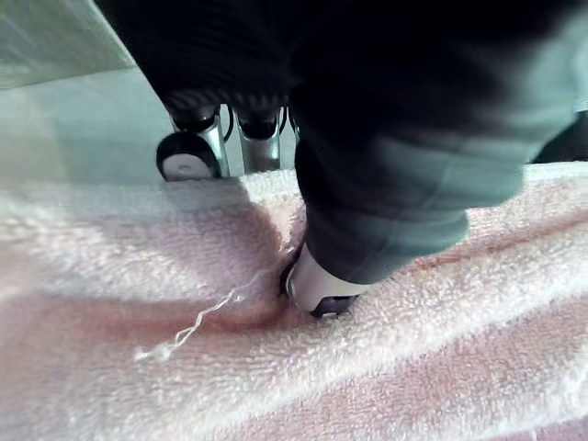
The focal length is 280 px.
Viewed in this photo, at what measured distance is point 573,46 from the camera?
0.129 ft

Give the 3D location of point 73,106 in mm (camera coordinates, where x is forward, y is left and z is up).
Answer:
(169, 138, 76)

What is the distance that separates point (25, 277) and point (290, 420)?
11.8cm

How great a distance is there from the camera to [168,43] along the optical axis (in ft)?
0.237

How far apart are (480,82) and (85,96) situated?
0.211m

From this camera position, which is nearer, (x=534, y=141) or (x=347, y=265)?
(x=534, y=141)

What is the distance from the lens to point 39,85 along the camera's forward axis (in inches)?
6.52

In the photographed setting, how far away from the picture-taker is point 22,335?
0.356ft

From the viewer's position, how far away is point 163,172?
11.0cm

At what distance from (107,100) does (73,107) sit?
21 millimetres

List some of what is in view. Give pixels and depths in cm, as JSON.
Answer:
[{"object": "cloth", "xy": [413, 368], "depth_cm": 9.3}]

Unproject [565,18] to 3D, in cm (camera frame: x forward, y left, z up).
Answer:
(3.6, -3.5, 2.8)

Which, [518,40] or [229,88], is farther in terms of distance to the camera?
[229,88]

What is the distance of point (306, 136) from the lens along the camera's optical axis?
6.7 cm

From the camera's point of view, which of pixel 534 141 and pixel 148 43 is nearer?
pixel 534 141

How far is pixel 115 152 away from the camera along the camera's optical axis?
0.169 metres

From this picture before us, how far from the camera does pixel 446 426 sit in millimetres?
89

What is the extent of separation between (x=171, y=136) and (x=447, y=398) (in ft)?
0.439
